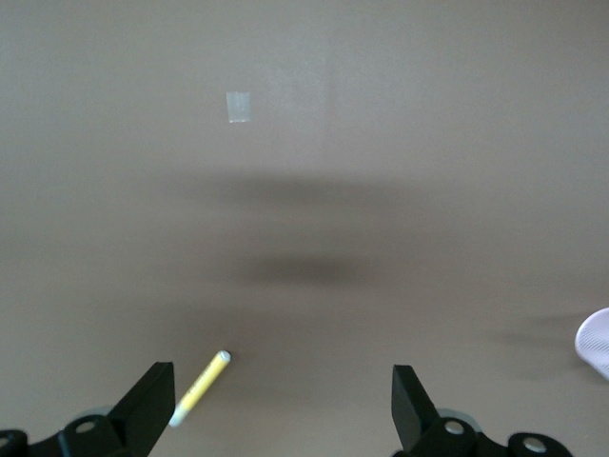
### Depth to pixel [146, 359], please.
about 18.7 inches

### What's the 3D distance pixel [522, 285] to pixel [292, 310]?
about 11.0 inches

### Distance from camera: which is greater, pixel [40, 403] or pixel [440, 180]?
pixel [40, 403]

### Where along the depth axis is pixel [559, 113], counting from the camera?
about 15.2 inches

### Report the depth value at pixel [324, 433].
about 19.9 inches

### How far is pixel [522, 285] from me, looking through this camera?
about 17.3 inches

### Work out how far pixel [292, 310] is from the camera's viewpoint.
about 17.8 inches

